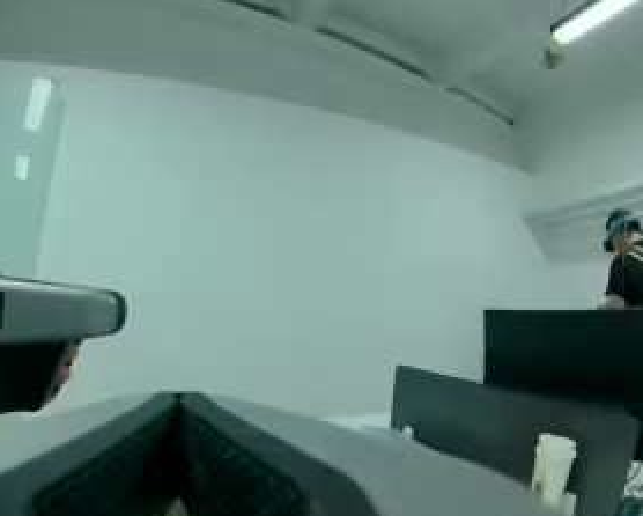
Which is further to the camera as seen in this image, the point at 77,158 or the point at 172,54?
the point at 172,54

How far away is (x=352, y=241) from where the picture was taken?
2.42 meters

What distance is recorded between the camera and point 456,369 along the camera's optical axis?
2859 millimetres

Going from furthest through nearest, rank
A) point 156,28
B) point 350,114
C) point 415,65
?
1. point 415,65
2. point 350,114
3. point 156,28

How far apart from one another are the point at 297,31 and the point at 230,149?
53.40 inches

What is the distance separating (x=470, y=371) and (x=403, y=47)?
2886 mm

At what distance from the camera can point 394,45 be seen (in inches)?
122.69

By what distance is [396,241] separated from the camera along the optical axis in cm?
263.4

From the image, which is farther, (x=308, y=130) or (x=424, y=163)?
(x=424, y=163)

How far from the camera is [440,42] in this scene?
10.165 feet

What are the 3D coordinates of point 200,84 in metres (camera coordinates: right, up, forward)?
(-0.775, 1.210, 2.141)

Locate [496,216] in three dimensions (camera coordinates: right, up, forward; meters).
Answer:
(1.643, 0.350, 3.381)

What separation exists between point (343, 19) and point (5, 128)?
2.85 metres

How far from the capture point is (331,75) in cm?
276.3

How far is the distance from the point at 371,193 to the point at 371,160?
251mm

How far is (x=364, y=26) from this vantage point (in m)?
2.90

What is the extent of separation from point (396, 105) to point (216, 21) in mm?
1709

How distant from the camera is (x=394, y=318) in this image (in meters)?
2.55

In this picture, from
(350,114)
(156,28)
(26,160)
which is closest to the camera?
(26,160)

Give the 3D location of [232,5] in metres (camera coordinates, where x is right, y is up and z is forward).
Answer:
(-0.554, 1.961, 2.274)

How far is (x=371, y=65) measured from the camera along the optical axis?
2.98 meters

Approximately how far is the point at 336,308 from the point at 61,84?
220.0cm
